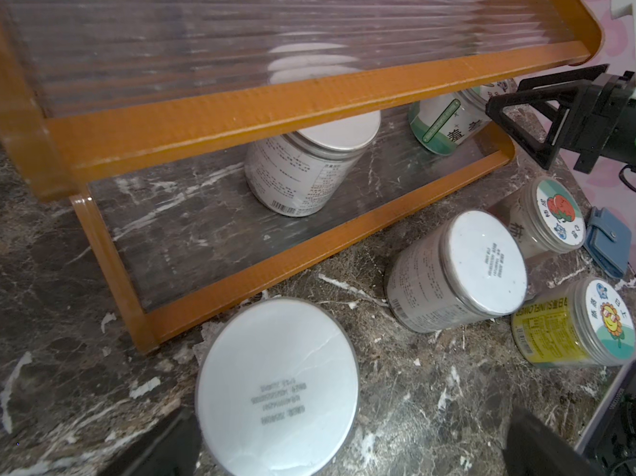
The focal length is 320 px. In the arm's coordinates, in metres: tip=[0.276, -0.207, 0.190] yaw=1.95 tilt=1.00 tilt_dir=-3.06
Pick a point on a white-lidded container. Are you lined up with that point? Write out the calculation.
White-lidded container: pixel (276, 389)
Where the gripper would land, going straight down: (286, 420)
Gap right in the picture ≈ -0.007 m
Gap up in the picture ≈ 0.013 m
Picture right, in the arm's axes = (cos(yaw), sin(yaw)) = (cos(1.95), sin(1.95)) = (-0.370, 0.929)
Picture up, in the arm's axes = (-sin(yaw), cos(yaw)) = (-0.929, -0.370)
Move = gap right × picture right + gap up × picture up = -0.007 × (-0.370, 0.929) + 0.013 × (-0.929, -0.370) = (-0.009, -0.011) m
Goal = tip + move = (0.276, -0.207) + (-0.009, -0.011) = (0.267, -0.218) m
Distance to move = √((-0.009)² + (-0.011)²) = 0.014 m
Lined up (within 0.02 m)? 0.014 < 0.02, so yes
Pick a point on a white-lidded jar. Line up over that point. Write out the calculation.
White-lidded jar: pixel (457, 278)
Where the gripper would land, going straight down: (286, 420)
Gap right in the picture ≈ 0.124 m
Gap up in the picture ≈ 0.089 m
Picture right, in the arm's axes = (cos(yaw), sin(yaw)) = (cos(1.95), sin(1.95)) = (-0.370, 0.929)
Picture up, in the arm's axes = (-sin(yaw), cos(yaw)) = (-0.929, -0.370)
Move = gap right × picture right + gap up × picture up = 0.124 × (-0.370, 0.929) + 0.089 × (-0.929, -0.370) = (-0.129, 0.082) m
Goal = tip + move = (0.276, -0.207) + (-0.129, 0.082) = (0.147, -0.125) m
Distance to move = √((-0.129)² + 0.082²) = 0.153 m
Lined up before the move (within 0.02 m)? 0.153 ≥ 0.02, so no
